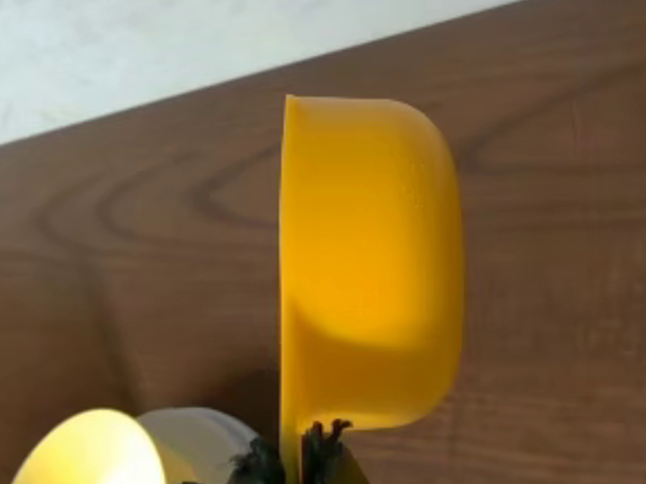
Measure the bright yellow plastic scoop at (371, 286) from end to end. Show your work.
Real size: about 4.8 cm
Endpoints: (371, 102), (371, 426)
Size in pixels = 426 - 102 = 324 px
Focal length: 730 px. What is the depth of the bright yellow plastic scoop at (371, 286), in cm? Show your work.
Depth = focal length * real size / size in pixels = 730 * 4.8 / 324 = 10.8 cm
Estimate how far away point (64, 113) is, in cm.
67.4
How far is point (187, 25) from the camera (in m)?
0.521
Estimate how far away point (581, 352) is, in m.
0.320
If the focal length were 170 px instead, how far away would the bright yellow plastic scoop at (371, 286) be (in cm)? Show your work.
Depth = focal length * real size / size in pixels = 170 * 4.8 / 324 = 2.5 cm
